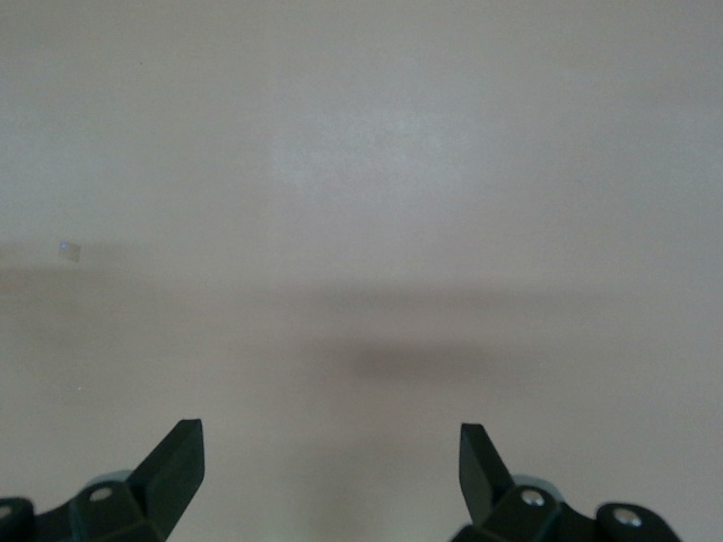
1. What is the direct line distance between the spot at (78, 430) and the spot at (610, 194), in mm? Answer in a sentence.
The real-world distance between the spot at (78, 430) and the spot at (610, 194) is approximately 778 mm.
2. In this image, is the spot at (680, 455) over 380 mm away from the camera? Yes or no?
yes
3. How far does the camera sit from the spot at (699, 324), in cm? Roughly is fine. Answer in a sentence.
In this image, the depth of the spot at (699, 324) is roughly 53 cm.
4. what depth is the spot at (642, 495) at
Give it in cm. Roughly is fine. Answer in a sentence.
The distance between the lens and the spot at (642, 495) is 56 cm.
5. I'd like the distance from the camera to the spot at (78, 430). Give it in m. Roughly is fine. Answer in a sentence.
The z-distance from the camera to the spot at (78, 430) is 0.62 m.
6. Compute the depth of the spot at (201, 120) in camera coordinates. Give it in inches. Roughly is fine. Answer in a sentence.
From where the picture was taken, the spot at (201, 120) is about 21 in away.
